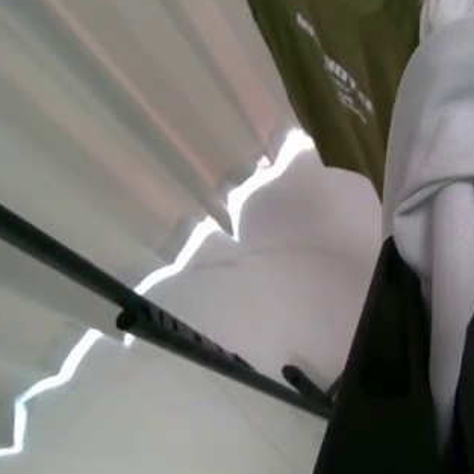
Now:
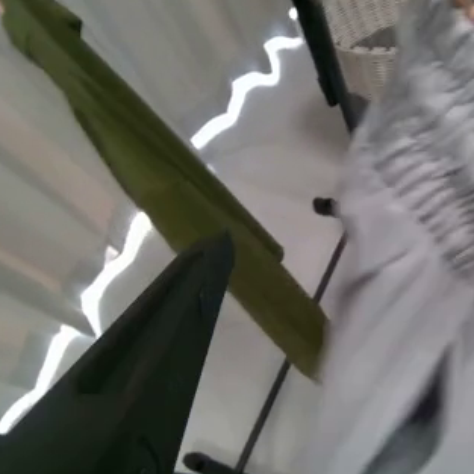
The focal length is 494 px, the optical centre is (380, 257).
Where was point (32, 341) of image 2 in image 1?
[182, 223]
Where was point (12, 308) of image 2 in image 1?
[174, 190]
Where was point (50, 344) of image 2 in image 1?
[195, 230]
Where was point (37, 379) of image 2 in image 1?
[177, 256]
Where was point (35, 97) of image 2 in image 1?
[239, 2]
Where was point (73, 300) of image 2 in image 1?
[222, 196]
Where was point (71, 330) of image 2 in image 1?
[214, 223]
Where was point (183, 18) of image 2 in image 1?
out of view
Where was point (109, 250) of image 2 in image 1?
[262, 159]
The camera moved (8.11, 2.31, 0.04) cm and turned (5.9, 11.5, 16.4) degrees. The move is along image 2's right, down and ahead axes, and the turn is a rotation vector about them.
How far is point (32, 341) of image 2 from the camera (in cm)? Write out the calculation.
Same point in image 1: (182, 223)
Lens distortion: too large to triangulate
Estimated depth ~ 123.1 cm
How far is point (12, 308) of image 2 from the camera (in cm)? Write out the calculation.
Same point in image 1: (174, 190)
Lens distortion: too large to triangulate
Estimated depth ~ 115.7 cm
